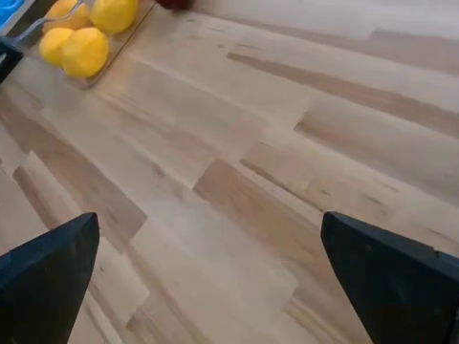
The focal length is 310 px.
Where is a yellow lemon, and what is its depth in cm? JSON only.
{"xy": [87, 44], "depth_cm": 39.7}
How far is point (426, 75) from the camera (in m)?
0.230
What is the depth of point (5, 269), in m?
0.066
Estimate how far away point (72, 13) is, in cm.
43.7
